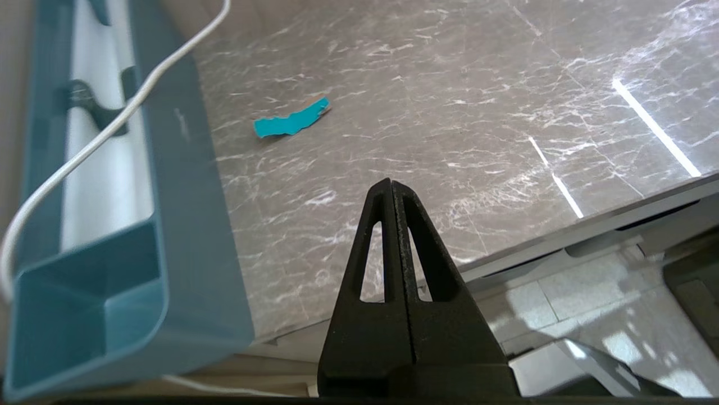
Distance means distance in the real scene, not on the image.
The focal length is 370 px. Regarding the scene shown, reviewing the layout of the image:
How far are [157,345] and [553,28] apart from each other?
627 mm

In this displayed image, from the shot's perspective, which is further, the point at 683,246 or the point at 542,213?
the point at 683,246

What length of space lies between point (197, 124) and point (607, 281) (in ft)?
4.235

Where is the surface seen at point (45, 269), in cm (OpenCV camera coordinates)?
(-23.7, 4.7, 27.6)

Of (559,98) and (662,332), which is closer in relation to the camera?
(559,98)

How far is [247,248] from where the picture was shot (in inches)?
17.92

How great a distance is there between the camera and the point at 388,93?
1.741 feet

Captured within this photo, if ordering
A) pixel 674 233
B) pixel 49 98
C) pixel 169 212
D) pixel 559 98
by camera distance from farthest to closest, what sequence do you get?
pixel 674 233, pixel 559 98, pixel 49 98, pixel 169 212

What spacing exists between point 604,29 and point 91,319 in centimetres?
71.7

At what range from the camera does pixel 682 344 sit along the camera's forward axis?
3.574ft

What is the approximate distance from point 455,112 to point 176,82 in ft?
1.198

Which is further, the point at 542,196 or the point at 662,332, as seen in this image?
the point at 662,332

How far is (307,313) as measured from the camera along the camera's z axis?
411 millimetres

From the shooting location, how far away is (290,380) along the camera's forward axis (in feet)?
2.938

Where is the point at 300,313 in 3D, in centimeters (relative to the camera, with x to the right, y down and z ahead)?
(-6.5, 11.9, 41.2)

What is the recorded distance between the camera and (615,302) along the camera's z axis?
1.157 m

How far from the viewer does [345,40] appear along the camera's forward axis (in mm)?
589

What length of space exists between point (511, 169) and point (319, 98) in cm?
28.8

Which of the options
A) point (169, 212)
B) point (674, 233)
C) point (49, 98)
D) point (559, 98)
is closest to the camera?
point (169, 212)

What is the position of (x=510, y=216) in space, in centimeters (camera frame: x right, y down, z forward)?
(17.8, 1.1, 42.8)

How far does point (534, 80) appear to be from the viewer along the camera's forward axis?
50.4 cm

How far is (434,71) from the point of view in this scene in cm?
53.6

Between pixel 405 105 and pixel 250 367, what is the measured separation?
54.6 cm
